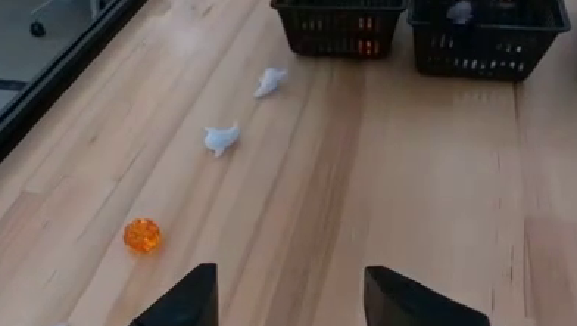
(1) Quick check: how far is the spot at pixel [289, 108] from the spot at pixel [376, 214]?
a. 7 centimetres
b. 13 centimetres
Solution: b
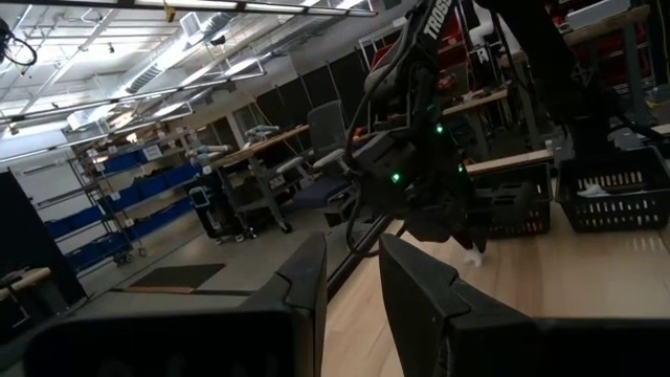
(2) Quick check: how far is the spot at pixel [412, 319] from the spot at pixel [627, 35]?
a. 422 centimetres
b. 297 centimetres
Solution: b
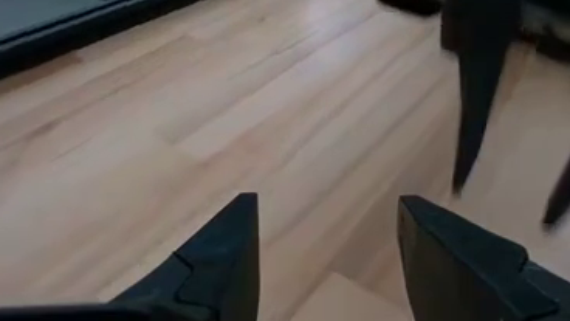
(3) Quick check: how far is the spot at pixel [61, 55] from the spot at pixel [428, 224]?
a. 19 centimetres
b. 34 centimetres
Solution: b
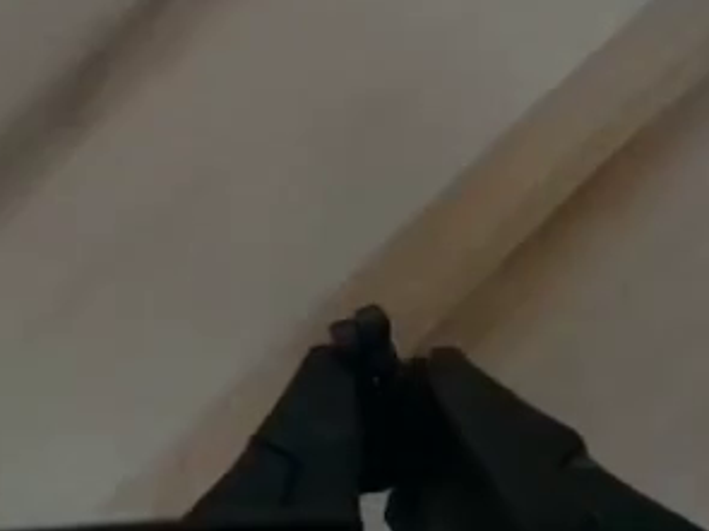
(4) Quick check: how far is the spot at pixel [688, 267] from the spot at pixel [633, 529], in cm? Round it.
Solution: 6 centimetres
